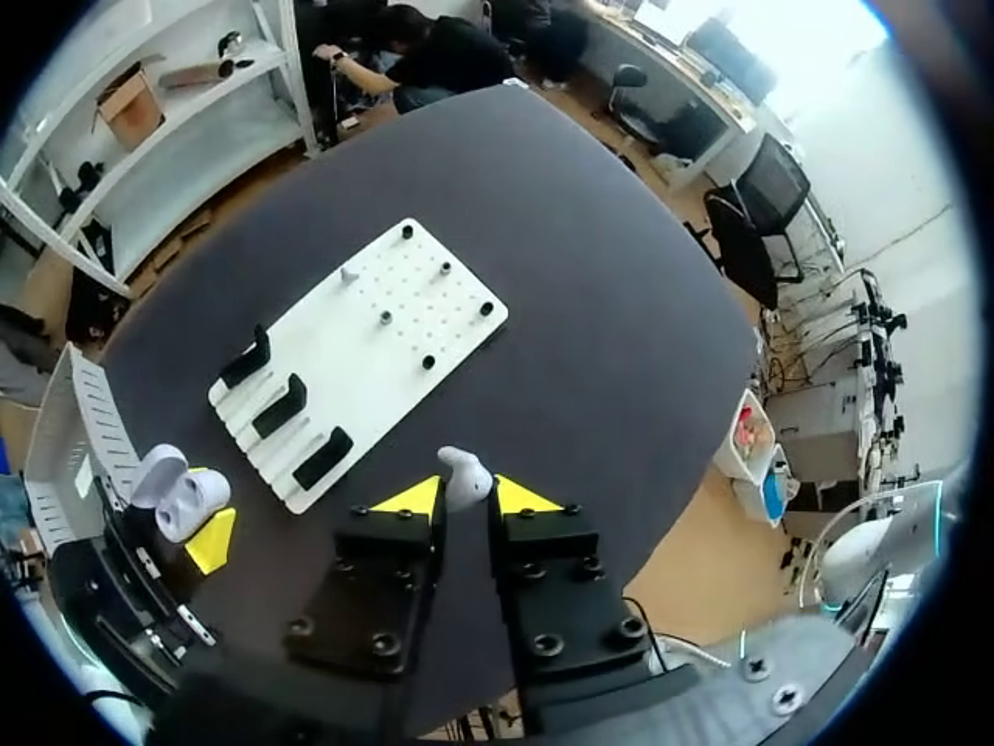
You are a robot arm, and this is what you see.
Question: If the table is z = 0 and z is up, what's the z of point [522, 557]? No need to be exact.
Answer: 24 cm.

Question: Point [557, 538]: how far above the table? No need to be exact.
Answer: 24 cm.

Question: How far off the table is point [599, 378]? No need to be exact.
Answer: 0 cm.

